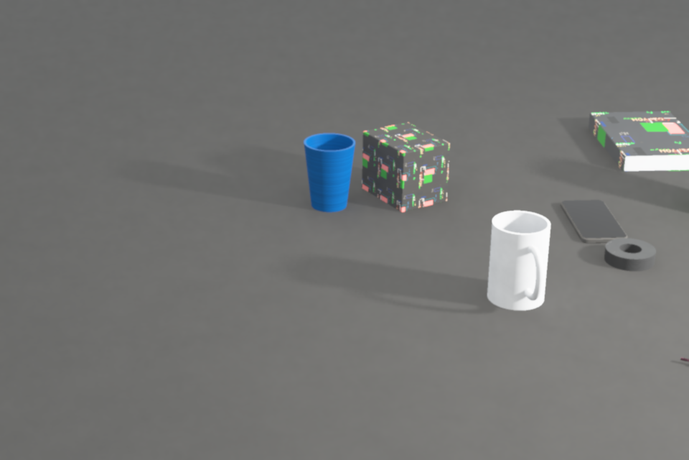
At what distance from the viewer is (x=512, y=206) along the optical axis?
202.2 centimetres

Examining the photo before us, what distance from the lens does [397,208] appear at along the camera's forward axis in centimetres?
200.3

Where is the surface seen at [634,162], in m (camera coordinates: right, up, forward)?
(0.489, 0.115, 2.160)

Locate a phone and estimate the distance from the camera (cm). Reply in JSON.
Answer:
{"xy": [592, 221], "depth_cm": 195.5}

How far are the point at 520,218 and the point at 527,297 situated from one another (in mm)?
110

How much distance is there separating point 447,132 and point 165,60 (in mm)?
704

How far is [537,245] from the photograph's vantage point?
5.481 ft

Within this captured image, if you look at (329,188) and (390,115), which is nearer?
(329,188)

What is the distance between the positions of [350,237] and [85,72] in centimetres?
95.8

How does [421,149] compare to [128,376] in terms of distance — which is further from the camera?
[421,149]

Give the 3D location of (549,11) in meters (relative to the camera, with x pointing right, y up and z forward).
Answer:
(0.500, 0.533, 3.120)

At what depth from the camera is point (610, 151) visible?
2230 millimetres

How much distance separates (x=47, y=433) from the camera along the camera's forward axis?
1.424m

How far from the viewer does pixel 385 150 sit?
1.995 m

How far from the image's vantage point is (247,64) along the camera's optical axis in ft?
8.821

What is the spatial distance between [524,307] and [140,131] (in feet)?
2.968

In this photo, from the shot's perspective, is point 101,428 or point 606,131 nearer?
point 101,428

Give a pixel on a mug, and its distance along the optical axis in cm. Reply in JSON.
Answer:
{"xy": [518, 260], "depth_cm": 167.5}

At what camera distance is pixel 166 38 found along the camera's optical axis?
285.7 cm
